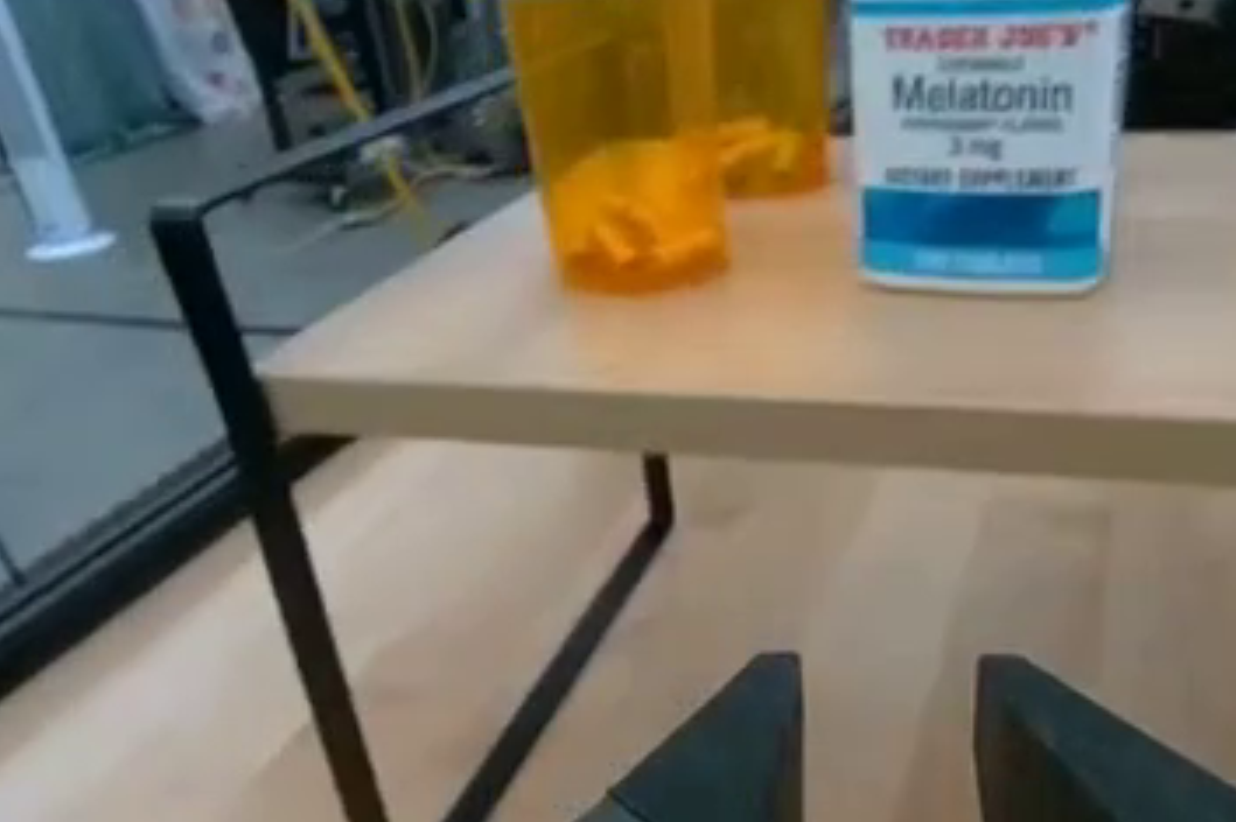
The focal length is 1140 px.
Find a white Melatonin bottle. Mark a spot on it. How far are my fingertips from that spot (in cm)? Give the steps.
Where the fingertips would meet: at (888, 724), depth ≈ 11.0 cm
White Melatonin bottle: at (985, 96), depth ≈ 20.4 cm
Forward = object depth − fingertip depth = 20.4 − 11.0 = 9.4 cm
Right of the fingertips ≈ 2.6 cm
Down from the fingertips ≈ -9.7 cm
Straight-line distance = √(forward² + right² + down²) = √(9.4² + 2.6² + (-9.7)²) = 13.8 cm
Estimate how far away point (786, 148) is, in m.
0.299
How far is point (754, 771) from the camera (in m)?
0.081
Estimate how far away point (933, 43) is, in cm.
20.2
